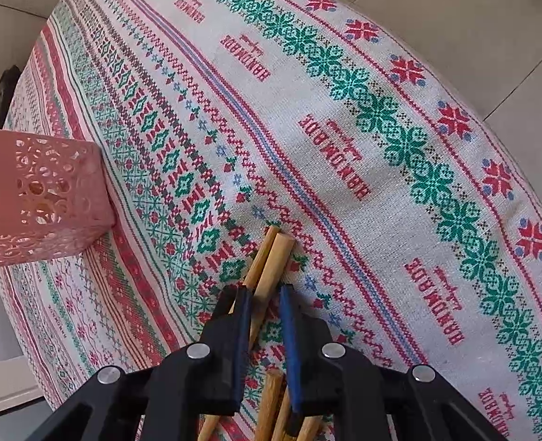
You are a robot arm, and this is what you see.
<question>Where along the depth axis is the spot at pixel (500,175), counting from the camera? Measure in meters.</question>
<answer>It's about 0.084 m away.</answer>
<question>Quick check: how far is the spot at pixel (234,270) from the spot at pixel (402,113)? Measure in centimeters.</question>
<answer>Around 9.9 cm.</answer>
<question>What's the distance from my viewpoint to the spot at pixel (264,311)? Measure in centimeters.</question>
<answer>Roughly 12.6 cm from the viewpoint.</answer>
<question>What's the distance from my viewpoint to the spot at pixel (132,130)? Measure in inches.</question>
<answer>Roughly 6.5 in from the viewpoint.</answer>
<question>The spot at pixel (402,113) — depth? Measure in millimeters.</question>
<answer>99 mm.</answer>
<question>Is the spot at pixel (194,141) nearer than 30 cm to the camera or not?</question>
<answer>yep</answer>
